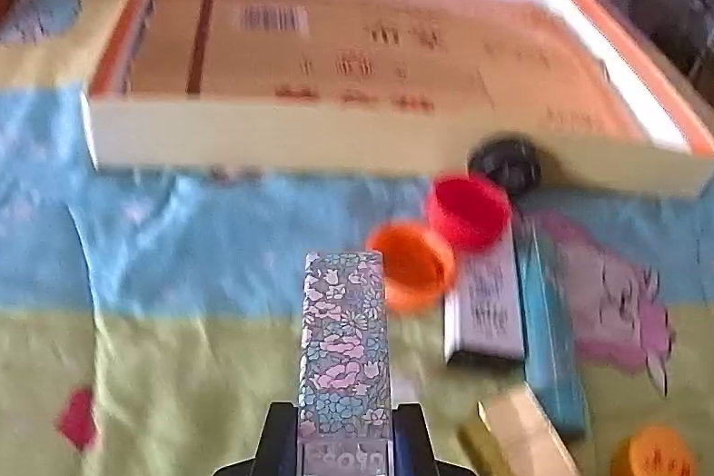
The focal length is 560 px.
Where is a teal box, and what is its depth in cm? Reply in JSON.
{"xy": [550, 328], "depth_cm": 17.5}
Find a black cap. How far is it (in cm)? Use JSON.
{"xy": [505, 163], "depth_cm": 21.2}
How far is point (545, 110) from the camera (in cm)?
28.1
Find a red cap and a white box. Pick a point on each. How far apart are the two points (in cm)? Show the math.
Red cap: at (466, 210), depth ~ 19.7 cm
White box: at (484, 302), depth ~ 18.2 cm
Offset across the image ~ 3.2 cm
Depth offset = 19.7 - 18.2 = 1.5 cm
Straight-line distance = sqrt(offset across the image**2 + depth offset**2) = sqrt(3.2**2 + 1.5**2) = 3.5 cm
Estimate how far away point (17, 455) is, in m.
0.132
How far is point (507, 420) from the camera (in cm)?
15.0
